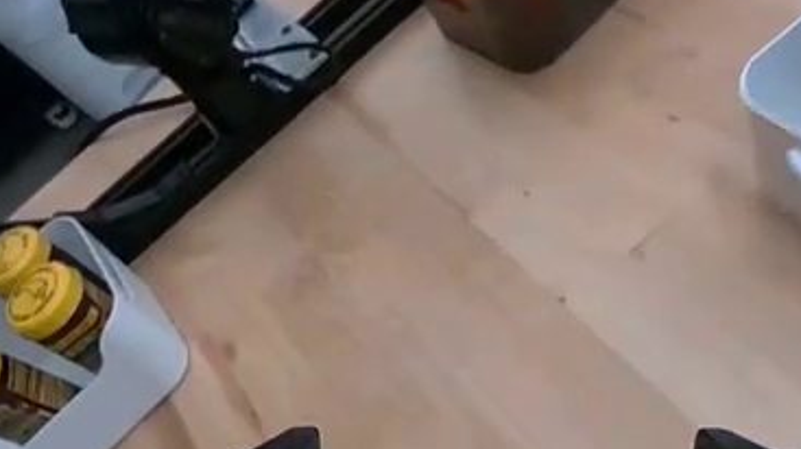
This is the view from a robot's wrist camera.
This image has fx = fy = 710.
- Should a rope on the lid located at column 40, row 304 be pulled rightwards to centre it in the frame?
- yes
- If x were measured leftward from the right edge, which of the lid and the image centre would have the higher x, the centre or the object?
- the object
